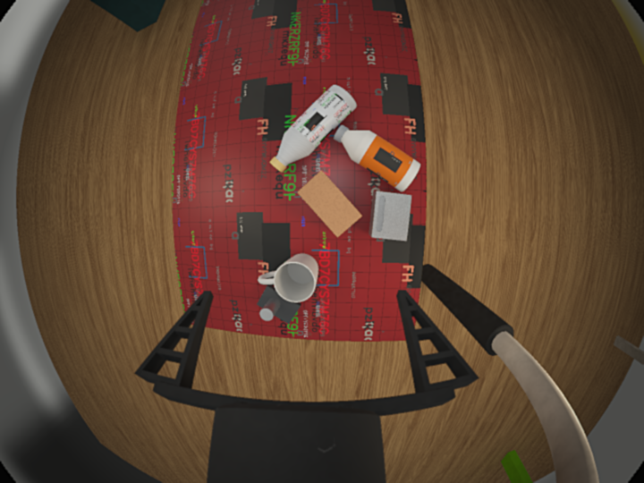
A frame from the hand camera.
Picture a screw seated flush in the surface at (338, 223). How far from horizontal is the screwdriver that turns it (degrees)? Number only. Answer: 90
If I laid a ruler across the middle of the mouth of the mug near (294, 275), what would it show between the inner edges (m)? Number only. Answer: 0.067
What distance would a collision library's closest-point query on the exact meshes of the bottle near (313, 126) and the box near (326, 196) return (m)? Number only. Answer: 0.042
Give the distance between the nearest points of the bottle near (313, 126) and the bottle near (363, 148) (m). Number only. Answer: 0.007
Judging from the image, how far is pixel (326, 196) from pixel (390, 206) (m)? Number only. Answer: 0.111
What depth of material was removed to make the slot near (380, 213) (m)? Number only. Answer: 0.006
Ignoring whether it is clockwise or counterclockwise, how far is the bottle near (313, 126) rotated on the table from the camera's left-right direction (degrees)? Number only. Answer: 47
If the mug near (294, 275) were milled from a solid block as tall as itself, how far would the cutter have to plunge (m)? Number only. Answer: 0.081
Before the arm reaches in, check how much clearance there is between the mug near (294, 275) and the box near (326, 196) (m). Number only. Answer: 0.065
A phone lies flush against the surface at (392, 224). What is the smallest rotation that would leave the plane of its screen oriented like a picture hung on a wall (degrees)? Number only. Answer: 90
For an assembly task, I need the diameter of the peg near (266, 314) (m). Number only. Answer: 0.026
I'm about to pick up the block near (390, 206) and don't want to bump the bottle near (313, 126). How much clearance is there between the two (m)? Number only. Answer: 0.131
